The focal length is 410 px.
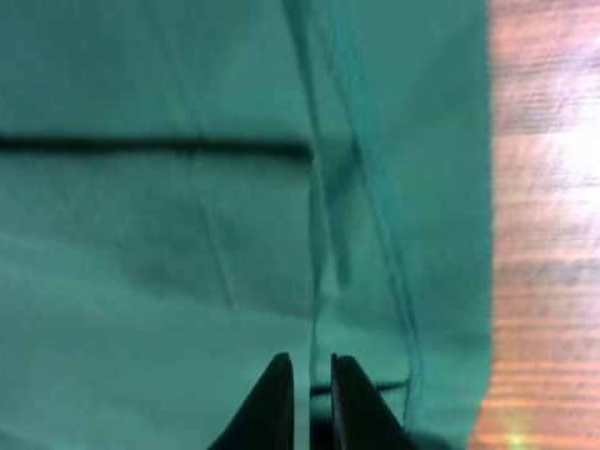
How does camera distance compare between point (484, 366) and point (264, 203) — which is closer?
point (264, 203)

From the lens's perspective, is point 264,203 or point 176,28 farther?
point 264,203

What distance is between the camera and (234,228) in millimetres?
95

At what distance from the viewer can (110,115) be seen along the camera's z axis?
0.261 feet

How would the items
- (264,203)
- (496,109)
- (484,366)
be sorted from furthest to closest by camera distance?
(484,366) → (264,203) → (496,109)

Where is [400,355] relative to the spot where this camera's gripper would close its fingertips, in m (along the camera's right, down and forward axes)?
(0.025, 0.005, 0.025)

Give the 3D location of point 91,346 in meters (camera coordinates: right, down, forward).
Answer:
(-0.066, 0.039, 0.132)

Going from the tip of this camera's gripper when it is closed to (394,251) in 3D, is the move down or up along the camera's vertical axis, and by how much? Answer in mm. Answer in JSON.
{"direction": "up", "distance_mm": 28}

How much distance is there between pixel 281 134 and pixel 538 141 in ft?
0.152

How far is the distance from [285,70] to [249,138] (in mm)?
16

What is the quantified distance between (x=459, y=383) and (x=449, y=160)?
0.086 metres

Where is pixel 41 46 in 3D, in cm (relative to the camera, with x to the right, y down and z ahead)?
(-4.5, -3.1, 7.2)

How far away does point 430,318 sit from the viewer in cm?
10.7

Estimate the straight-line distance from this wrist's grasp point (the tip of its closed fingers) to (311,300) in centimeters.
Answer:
1.9

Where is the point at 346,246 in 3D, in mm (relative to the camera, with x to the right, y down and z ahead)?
(11, 5, 93)

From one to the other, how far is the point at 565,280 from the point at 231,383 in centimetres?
10.1

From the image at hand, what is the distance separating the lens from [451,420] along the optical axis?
0.476 ft

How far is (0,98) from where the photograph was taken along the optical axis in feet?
0.262

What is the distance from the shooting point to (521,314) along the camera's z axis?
0.102 m

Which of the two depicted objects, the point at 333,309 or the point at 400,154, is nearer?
the point at 400,154

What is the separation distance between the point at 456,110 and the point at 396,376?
0.297 feet

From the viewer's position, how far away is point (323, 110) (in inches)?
2.85

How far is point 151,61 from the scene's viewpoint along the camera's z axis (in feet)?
0.233

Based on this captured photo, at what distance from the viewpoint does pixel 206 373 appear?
0.131 m

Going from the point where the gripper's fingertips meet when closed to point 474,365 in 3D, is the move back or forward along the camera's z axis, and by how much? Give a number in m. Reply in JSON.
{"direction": "forward", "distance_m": 0.026}

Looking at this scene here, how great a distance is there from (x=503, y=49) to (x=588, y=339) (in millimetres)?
88

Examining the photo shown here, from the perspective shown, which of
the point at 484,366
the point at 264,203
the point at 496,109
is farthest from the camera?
the point at 484,366
